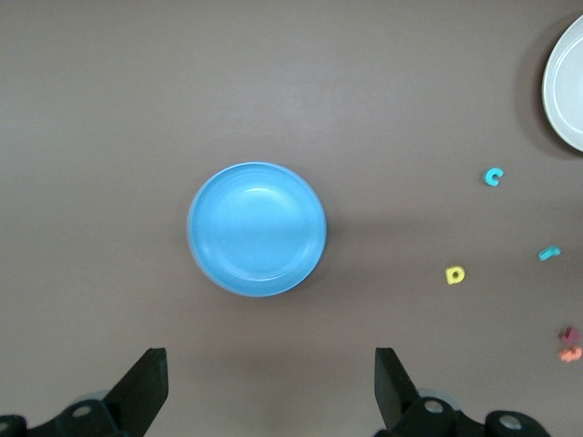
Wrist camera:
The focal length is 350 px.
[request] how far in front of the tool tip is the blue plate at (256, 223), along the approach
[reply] 36.5 cm
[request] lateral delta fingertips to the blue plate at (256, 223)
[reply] 4.7 cm left
